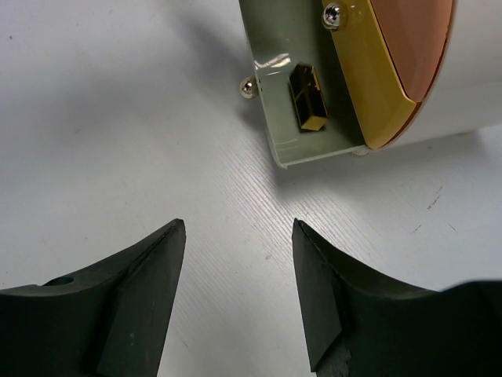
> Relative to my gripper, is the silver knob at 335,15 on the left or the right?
right
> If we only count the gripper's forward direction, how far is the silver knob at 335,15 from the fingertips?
199 mm
